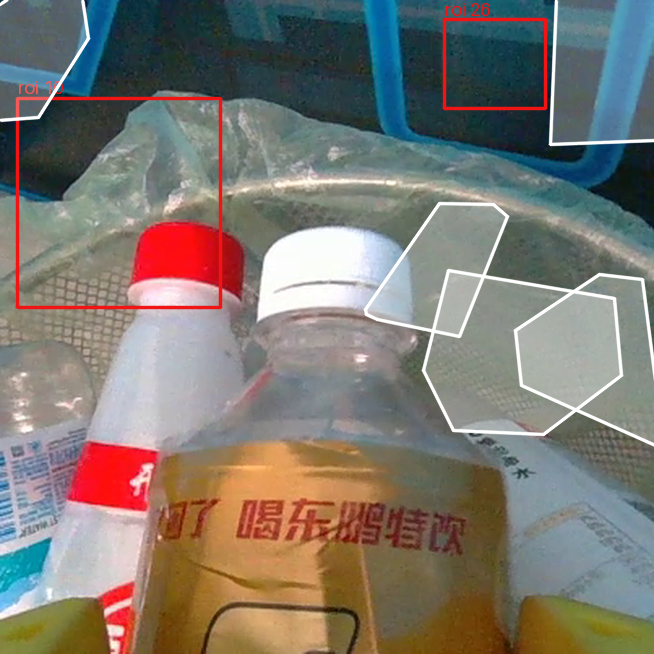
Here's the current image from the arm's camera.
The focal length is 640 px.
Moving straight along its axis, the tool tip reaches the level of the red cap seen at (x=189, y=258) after 9 centimeters.
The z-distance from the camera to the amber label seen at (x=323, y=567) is 8 centimeters.
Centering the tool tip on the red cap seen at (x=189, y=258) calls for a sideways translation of 3 centimeters left.
